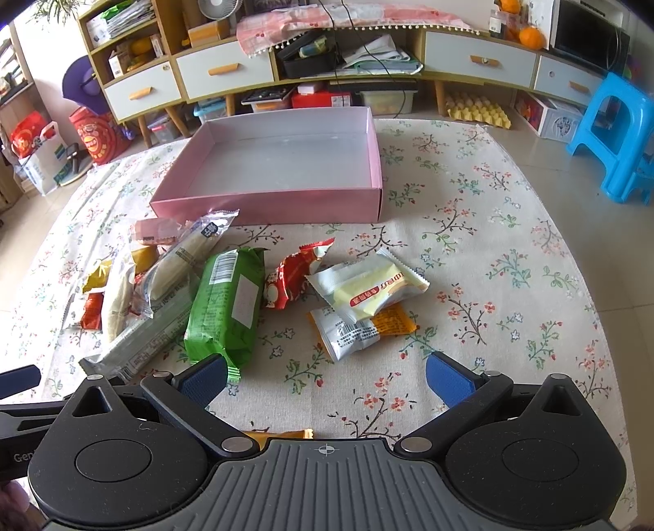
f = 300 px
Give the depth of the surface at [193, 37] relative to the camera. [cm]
around 76.1 cm

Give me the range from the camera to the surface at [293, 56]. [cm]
around 85.4 cm

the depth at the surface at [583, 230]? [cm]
around 70.4 cm

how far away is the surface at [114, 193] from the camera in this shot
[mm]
around 399 mm

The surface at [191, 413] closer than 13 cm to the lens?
yes

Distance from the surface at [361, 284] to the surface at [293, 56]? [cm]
around 102.0 cm

